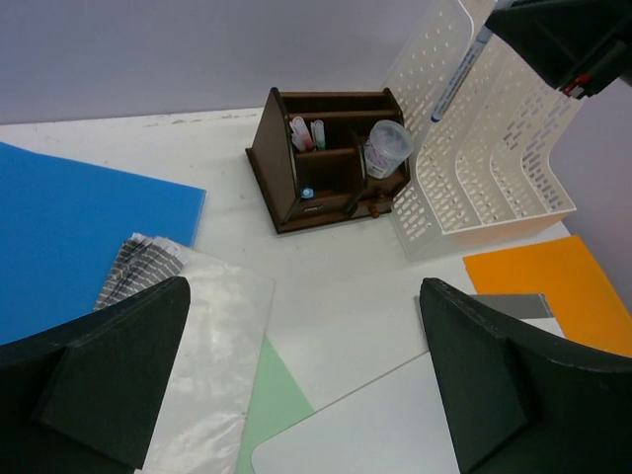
Prompt: Along the approach axis only, how far from the fingertips to the green sheet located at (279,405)?
Response: 4.8 cm more.

Prompt: How far is the green sheet laterally from where the fingertips are?
Response: About 3.7 cm to the left, I think.

Prompt: Where's the dark wooden organizer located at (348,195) relative to the claw, left or right?
Response: For the dark wooden organizer, it's right.

Prompt: What is the distance between the camera and the dark wooden organizer?
Response: It's about 53.3 cm away.

